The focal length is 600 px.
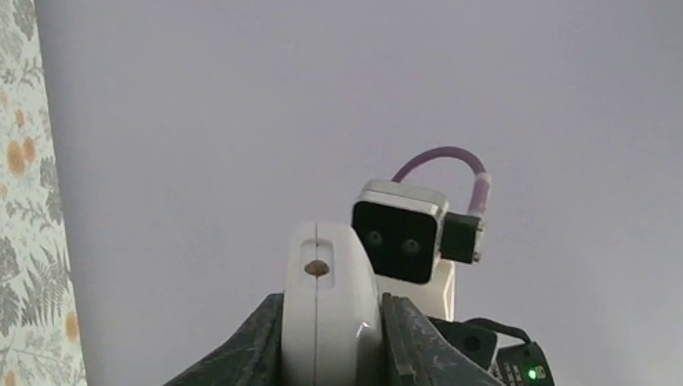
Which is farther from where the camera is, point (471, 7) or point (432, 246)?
point (471, 7)

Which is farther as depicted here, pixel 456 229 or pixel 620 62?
pixel 620 62

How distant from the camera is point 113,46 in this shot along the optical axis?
83.2 cm

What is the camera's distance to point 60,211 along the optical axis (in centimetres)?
79.4

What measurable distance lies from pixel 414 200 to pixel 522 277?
647mm

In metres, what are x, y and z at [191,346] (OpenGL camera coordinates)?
(-0.219, -0.224, -0.853)

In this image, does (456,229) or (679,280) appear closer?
(456,229)

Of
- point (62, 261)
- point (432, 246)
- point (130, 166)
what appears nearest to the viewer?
point (432, 246)

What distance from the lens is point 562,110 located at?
34.02 inches

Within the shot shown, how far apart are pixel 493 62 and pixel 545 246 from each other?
27.8 centimetres

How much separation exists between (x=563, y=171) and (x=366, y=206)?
666 mm

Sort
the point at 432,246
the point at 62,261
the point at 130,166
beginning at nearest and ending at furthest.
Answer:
the point at 432,246
the point at 62,261
the point at 130,166

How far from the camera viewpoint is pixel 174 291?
0.847 metres

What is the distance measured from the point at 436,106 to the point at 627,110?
282 millimetres

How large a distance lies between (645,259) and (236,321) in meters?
0.615

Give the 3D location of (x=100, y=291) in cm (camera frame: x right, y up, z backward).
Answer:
(-34.4, -14.1, -84.1)

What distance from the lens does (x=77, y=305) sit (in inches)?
33.03

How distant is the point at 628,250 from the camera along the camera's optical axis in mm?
874

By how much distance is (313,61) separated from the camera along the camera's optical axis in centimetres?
84.8

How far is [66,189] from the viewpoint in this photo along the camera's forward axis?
0.832m

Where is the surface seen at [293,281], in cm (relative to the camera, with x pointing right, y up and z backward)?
(-1.0, -1.8, -11.7)

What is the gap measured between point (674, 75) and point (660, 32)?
6.5cm

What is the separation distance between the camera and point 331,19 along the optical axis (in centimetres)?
84.7
